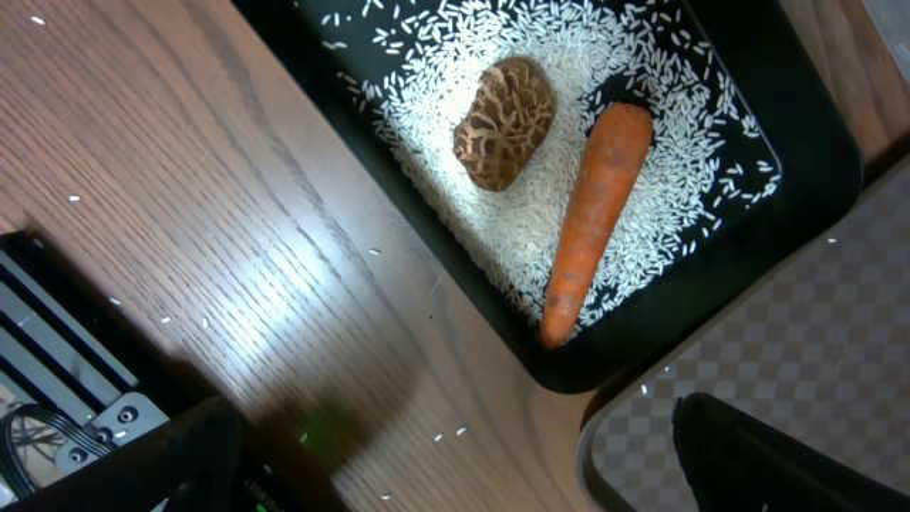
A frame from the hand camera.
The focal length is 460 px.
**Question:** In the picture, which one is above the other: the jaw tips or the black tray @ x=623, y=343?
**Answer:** The black tray @ x=623, y=343 appears above the jaw tips in the picture.

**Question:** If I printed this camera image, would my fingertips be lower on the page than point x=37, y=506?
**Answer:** No.

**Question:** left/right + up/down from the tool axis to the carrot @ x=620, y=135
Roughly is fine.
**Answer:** You'd go 0.08 metres to the right and 0.03 metres up.

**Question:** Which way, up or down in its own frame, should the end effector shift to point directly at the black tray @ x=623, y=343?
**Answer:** For pointing at the black tray @ x=623, y=343, the required vertical shift in the gripper's own frame is down.

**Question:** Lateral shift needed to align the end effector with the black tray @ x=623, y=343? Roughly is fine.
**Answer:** 0.09 metres to the right, approximately.

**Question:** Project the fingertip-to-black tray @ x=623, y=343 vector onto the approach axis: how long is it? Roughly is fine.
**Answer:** The black tray @ x=623, y=343 is 0.14 metres ahead.

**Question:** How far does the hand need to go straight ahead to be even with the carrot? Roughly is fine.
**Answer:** Around 0.15 metres forward.

